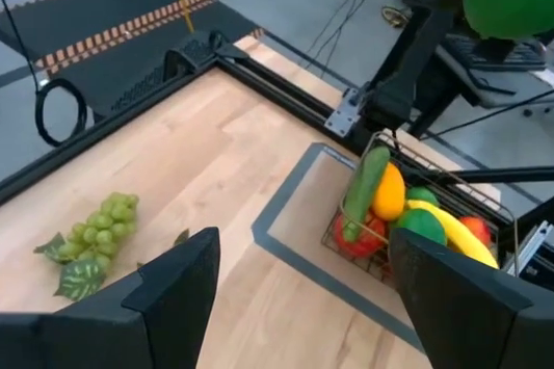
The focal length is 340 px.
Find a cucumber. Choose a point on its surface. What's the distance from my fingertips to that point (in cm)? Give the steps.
Where the fingertips would meet: pixel (304, 244), depth ~ 11.0 cm
Cucumber: pixel (359, 198), depth ~ 49.7 cm
Forward = object depth - fingertip depth = 49.7 - 11.0 = 38.7 cm
Right of the fingertips ~ 11.7 cm
Down from the fingertips ~ 0.0 cm
Distance = sqrt(forward**2 + right**2 + down**2) = sqrt(38.7**2 + 11.7**2 + 0.0**2) = 40.4 cm
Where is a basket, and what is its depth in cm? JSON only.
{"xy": [372, 261], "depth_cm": 57.1}
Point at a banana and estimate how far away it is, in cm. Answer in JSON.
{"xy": [463, 239], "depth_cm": 47.8}
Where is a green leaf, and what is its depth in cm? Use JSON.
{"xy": [81, 274], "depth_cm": 38.7}
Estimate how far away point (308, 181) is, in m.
0.639
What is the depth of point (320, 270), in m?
0.534
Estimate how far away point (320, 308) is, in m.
0.496
